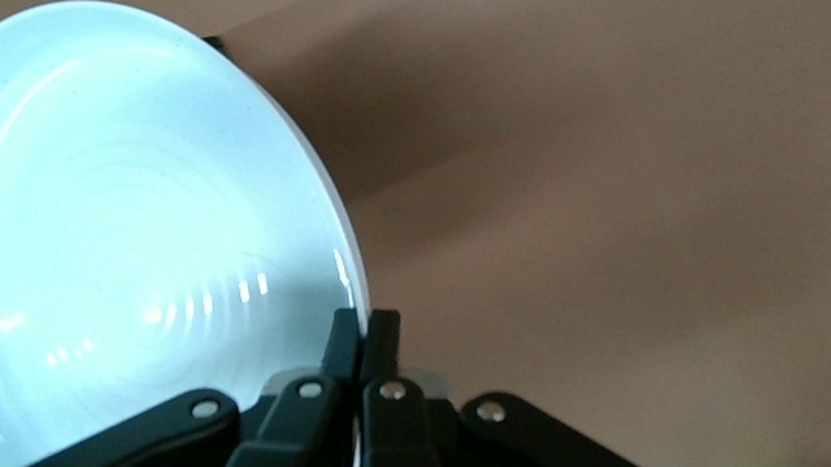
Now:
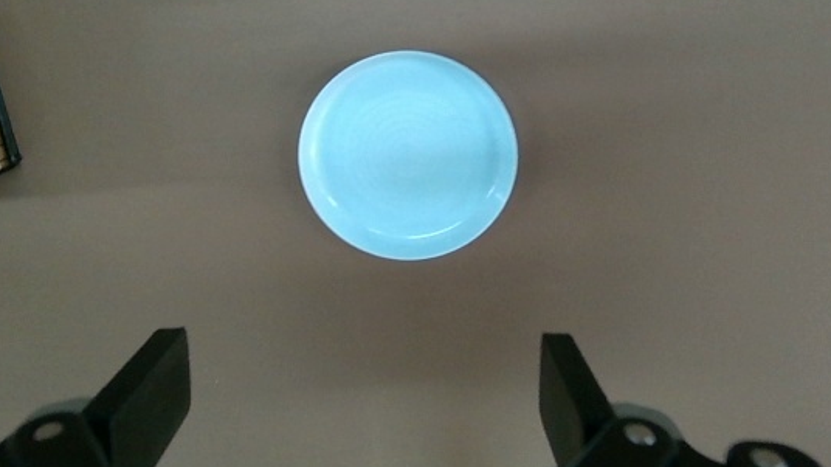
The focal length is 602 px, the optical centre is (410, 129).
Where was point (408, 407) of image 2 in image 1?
[765, 309]
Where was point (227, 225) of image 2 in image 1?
[524, 176]
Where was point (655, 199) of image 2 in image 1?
out of view
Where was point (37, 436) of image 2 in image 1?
on the gripper
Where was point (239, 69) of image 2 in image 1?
[496, 12]
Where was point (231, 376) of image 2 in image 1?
[567, 331]
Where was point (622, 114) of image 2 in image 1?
out of view
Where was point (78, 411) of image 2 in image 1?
on the gripper
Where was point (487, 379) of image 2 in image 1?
out of view
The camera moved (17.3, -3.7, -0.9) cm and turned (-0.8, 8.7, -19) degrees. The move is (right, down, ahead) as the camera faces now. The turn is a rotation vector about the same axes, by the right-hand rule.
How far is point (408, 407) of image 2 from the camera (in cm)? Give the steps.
Same point in image 1: (765, 309)
Lens distortion: small
Without the rotation = (765, 309) rotated by (0.8, -8.7, 19) degrees = (582, 373)
Parallax in x = 582 - 408 = 174 px
Pixels from centre = 582 - 410 = 172 px
Depth = (focal length * move right - pixels from centre * move ahead) / parallax = (602 * 17.3 - 172 * (-0.9)) / 174 = (10414.6 - (-154.8)) / 174 = 10569.4 / 174 = 60.7 cm
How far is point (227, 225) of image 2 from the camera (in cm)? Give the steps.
Same point in image 1: (524, 176)
Lens distortion: small
Without the rotation = (524, 176) rotated by (0.8, -8.7, 19) degrees = (413, 186)
Parallax in x = 413 - 227 = 186 px
Pixels from centre = 413 - 410 = 3 px
Depth = (focal length * move right - pixels from centre * move ahead) / parallax = (602 * 17.3 - 3 * (-0.9)) / 186 = (10414.6 - (-2.7)) / 186 = 10417.3 / 186 = 56.0 cm
